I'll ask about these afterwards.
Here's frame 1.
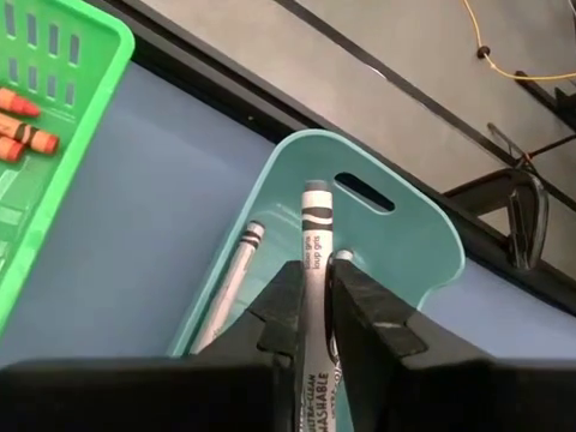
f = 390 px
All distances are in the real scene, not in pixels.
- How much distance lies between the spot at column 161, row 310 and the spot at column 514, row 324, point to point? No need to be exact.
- roughly 23 centimetres
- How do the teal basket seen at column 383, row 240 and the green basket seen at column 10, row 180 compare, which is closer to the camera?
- the green basket
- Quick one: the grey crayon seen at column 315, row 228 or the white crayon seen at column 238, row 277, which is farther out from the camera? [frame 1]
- the white crayon
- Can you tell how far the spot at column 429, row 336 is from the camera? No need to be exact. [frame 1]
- roughly 6 centimetres
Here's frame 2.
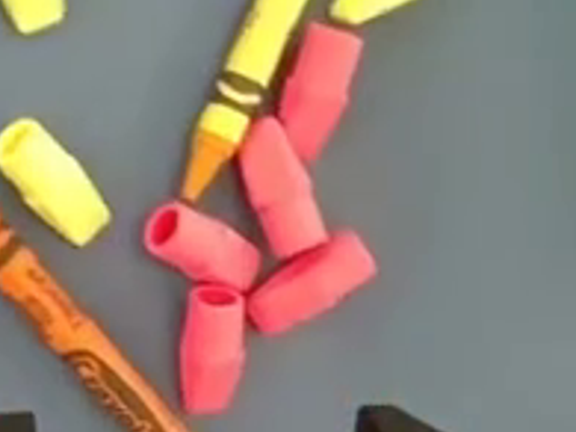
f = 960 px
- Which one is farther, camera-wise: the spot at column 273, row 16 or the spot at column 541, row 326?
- the spot at column 541, row 326
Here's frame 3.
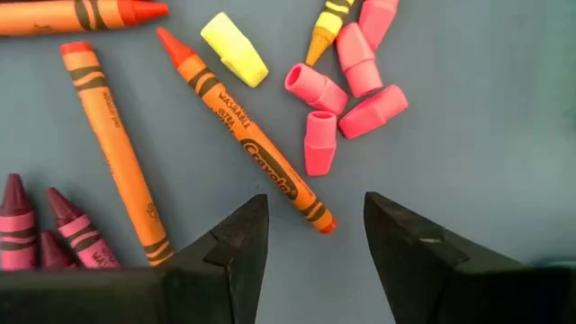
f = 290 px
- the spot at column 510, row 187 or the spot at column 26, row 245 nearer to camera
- the spot at column 26, row 245
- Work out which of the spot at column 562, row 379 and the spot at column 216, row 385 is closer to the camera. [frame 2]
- the spot at column 216, row 385
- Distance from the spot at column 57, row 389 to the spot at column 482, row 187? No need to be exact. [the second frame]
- roughly 10 centimetres
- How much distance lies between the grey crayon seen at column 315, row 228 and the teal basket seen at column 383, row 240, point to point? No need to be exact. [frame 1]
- roughly 10 centimetres
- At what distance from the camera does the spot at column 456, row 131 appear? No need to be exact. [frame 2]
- roughly 21 centimetres
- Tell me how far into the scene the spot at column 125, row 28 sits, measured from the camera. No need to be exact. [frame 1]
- roughly 13 centimetres
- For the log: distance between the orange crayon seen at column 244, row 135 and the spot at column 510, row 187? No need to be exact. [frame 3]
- roughly 12 centimetres
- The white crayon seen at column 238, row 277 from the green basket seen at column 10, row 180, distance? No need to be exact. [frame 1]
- roughly 10 centimetres
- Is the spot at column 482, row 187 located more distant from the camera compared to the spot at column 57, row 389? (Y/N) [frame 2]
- Y
